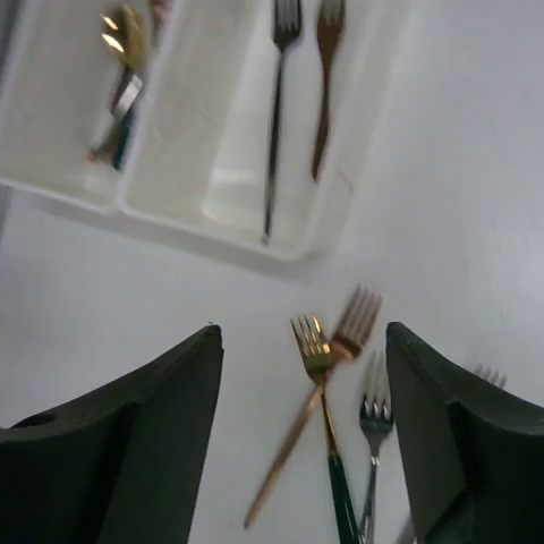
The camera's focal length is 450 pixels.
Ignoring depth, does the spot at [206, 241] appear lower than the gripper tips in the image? No.
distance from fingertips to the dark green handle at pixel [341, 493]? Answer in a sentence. I estimate 226 millimetres.
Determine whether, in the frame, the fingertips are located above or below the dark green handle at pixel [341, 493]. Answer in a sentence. The fingertips appear above the dark green handle at pixel [341, 493] in the frame.
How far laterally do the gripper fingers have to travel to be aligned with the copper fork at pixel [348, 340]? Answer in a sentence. I'd say 27 millimetres right.
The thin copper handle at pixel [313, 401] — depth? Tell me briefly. Depth: 343 millimetres.
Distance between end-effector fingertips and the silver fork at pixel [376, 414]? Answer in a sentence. The gap is 193 millimetres.
